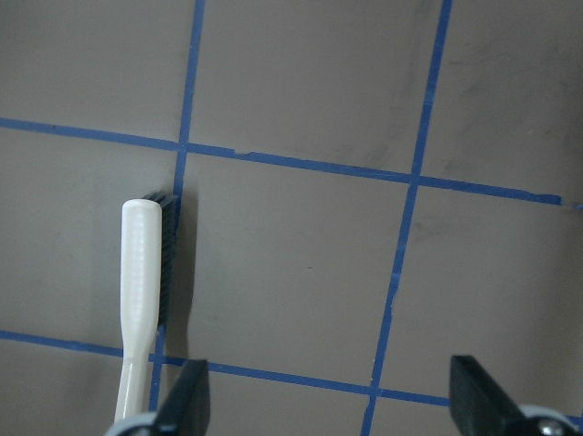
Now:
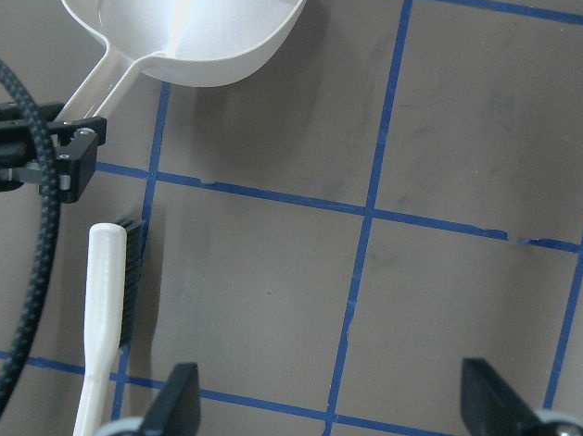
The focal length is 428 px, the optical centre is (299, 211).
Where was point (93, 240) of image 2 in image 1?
[126, 217]
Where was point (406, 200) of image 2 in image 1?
[454, 166]
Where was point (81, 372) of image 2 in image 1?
[119, 354]
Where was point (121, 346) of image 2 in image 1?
[158, 327]
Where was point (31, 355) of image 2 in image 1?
[67, 339]
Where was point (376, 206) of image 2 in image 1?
[422, 173]
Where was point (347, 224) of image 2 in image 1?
[391, 193]
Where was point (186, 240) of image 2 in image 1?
[221, 214]
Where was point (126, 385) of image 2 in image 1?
[163, 366]
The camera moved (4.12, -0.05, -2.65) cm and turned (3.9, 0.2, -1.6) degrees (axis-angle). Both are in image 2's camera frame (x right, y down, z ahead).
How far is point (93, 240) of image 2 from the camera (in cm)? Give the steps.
Same point in image 1: (126, 217)
Lens distortion: small
With the camera's turn undone = (126, 217) rotated by (-3.9, -0.2, 1.6) degrees = (123, 241)
Parallax in x = 123 − 93 = 30 px
Pixels from centre = 123 − 299 = -176 px
Depth = (focal length × move right − pixels from centre × move ahead) ÷ parallax = (428 × 4.12 − (-176) × (-2.65)) ÷ 30 = (1763.36 − 466.4) ÷ 30 = 1296.96 ÷ 30 = 43.2 cm
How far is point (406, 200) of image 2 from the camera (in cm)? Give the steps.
Same point in image 1: (454, 166)
Lens distortion: small
With the camera's turn undone = (454, 166) rotated by (-3.9, -0.2, 1.6) degrees = (452, 200)
Parallax in x = 452 − 406 = 46 px
Pixels from centre = 452 − 299 = 153 px
Depth = (focal length × move right − pixels from centre × move ahead) ÷ parallax = (428 × 4.12 − 153 × (-2.65)) ÷ 46 = (1763.36 − (-405.45)) ÷ 46 = 2168.81 ÷ 46 = 47.1 cm
